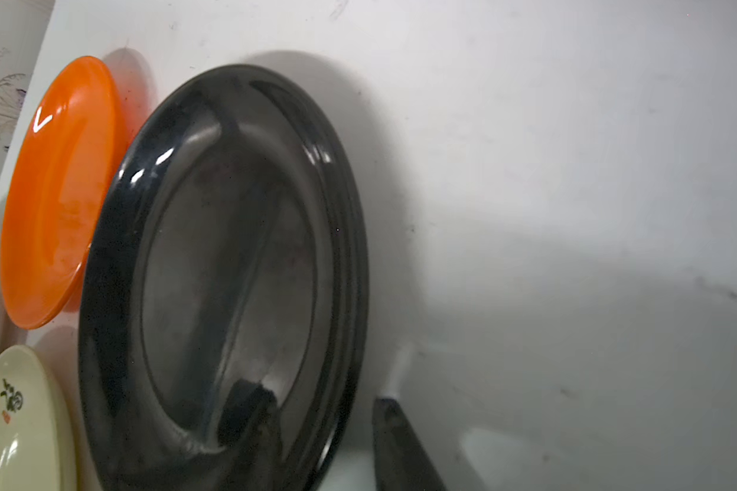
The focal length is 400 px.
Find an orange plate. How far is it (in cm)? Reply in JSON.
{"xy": [76, 140], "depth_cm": 25.0}
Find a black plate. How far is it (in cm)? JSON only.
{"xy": [226, 285], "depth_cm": 14.1}
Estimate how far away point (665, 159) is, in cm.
7.7
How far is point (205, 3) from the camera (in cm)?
20.3
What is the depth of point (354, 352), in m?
0.10
